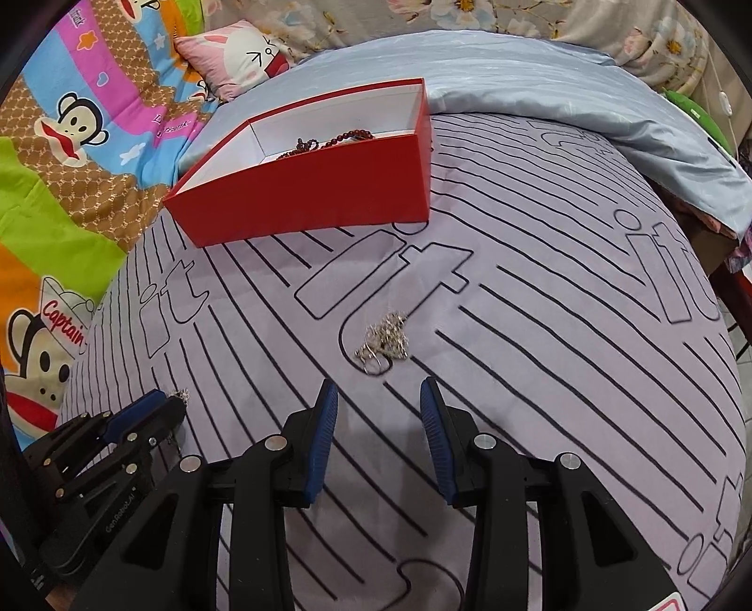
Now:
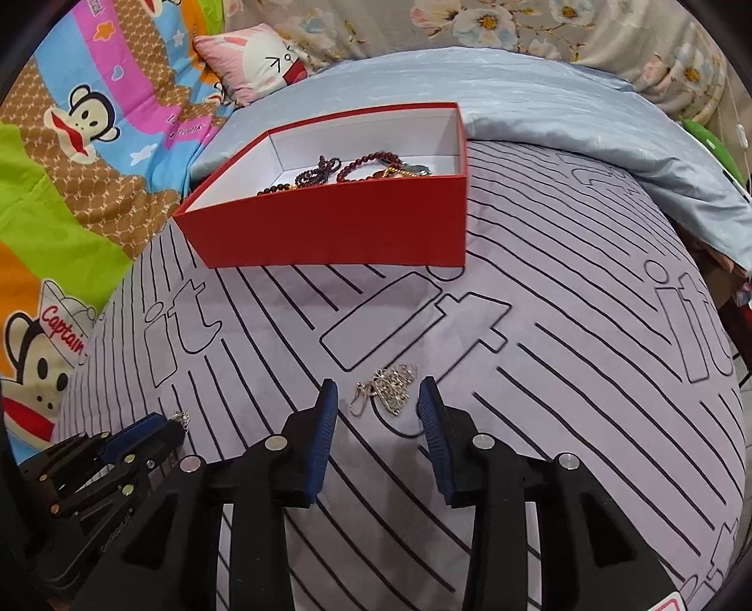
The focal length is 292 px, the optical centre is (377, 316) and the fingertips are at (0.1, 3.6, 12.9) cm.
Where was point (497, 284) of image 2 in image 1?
[459, 234]
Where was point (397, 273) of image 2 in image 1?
[365, 232]
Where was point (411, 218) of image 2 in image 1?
[373, 178]
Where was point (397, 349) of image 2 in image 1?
[364, 296]
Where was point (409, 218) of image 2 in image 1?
[370, 178]
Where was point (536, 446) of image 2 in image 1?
[505, 383]
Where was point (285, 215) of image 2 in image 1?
[261, 187]
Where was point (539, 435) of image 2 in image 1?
[508, 371]
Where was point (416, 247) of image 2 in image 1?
[382, 207]
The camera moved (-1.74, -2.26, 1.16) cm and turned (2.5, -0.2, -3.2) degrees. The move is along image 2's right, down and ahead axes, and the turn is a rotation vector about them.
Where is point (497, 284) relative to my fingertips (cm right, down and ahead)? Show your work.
Same point in image 1: (459, 234)
Lens distortion: too large to triangulate
Depth by eye ≈ 17.0 cm
Right of the camera ≈ 7.5 cm
Down from the camera ≈ -2.0 cm
Offset = (right, down, depth) - fingertips = (7.5, -2.0, 17.0) - (0.1, 3.6, 12.9) = (7.4, -5.6, 4.1) cm
Between the fingers? no
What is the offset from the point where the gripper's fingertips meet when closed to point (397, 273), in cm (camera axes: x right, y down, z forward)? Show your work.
Same point in image 1: (365, 232)
Lens distortion: too large to triangulate
Depth by eye ≈ 19.0 cm
Right of the camera = (x - centre x) * depth / focal length = (397 - 377) * 19.0 / 292 = 1.3 cm
Down from the camera = (y - centre y) * depth / focal length = (273 - 316) * 19.0 / 292 = -2.8 cm
Offset = (right, down, depth) - fingertips = (1.3, -2.8, 19.0) - (0.1, 3.6, 12.9) = (1.2, -6.4, 6.1) cm
Between the fingers? no
